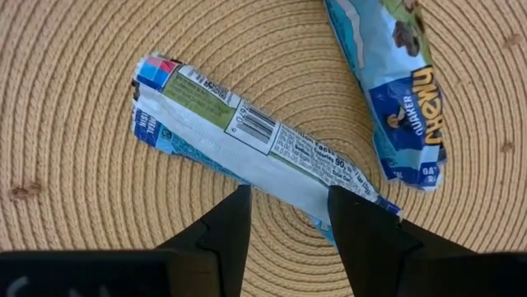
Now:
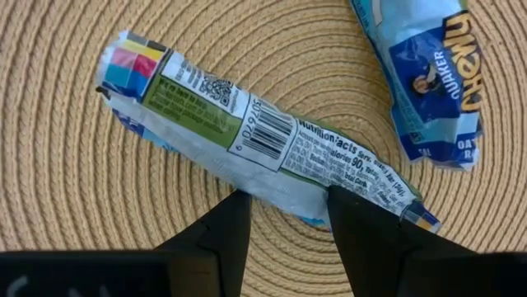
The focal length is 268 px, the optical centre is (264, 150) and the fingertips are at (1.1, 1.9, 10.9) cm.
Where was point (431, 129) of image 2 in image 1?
[402, 157]
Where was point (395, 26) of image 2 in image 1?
[374, 73]
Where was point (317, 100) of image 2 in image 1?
[310, 126]
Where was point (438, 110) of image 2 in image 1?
[406, 143]
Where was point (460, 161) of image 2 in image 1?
[424, 184]
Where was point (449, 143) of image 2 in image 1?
[414, 169]
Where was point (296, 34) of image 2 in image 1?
[295, 69]
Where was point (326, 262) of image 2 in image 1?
[313, 264]
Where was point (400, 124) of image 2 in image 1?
[379, 150]
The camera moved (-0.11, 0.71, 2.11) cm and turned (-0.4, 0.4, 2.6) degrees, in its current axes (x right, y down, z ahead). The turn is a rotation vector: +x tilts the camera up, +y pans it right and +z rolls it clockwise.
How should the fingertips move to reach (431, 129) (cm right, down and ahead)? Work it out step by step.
Same point in image 1: (402, 157)
Lens distortion: small
With the camera's turn undone = (402, 157) rotated by (0.4, -0.4, -2.6) degrees = (400, 149)
Shift in x = 400 - 431 = -31 px
Pixels from centre = 400 - 264 = 136 px
Depth = (focal length × move right - pixels from centre × move ahead) / shift = (268 × (-0.11) - 136 × 2.11) / (-31) = (-29.48 - 286.96) / (-31) = -316.44 / (-31) = 10.2 cm
Right of the camera = (x - centre x) × depth / focal length = (431 - 264) × 10.2 / 268 = 6.4 cm
Down from the camera = (y - centre y) × depth / focal length = (129 - 150) × 10.2 / 268 = -0.8 cm
From the fingertips = (right, down, depth) - fingertips = (6.4, -0.8, 10.2) - (1.1, 1.9, 10.9) = (5.3, -2.7, -0.7) cm
Between the fingers? no
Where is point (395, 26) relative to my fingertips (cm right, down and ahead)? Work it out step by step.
Same point in image 1: (374, 73)
Lens distortion: small
With the camera's turn undone = (374, 73) rotated by (0.4, -0.4, -2.6) degrees = (368, 66)
Shift in y = 66 - 26 = 40 px
Pixels from centre = 66 - 150 = -84 px
Depth = (focal length × move down - pixels from centre × move ahead) / shift = (268 × 0.71 - (-84) × 2.11) / 40 = (190.28 - (-177.24)) / 40 = 367.52 / 40 = 9.2 cm
Right of the camera = (x - centre x) × depth / focal length = (395 - 264) × 9.2 / 268 = 4.5 cm
Down from the camera = (y - centre y) × depth / focal length = (26 - 150) × 9.2 / 268 = -4.3 cm
From the fingertips = (right, down, depth) - fingertips = (4.5, -4.3, 9.2) - (1.1, 1.9, 10.9) = (3.4, -6.2, -1.7) cm
Between the fingers? no
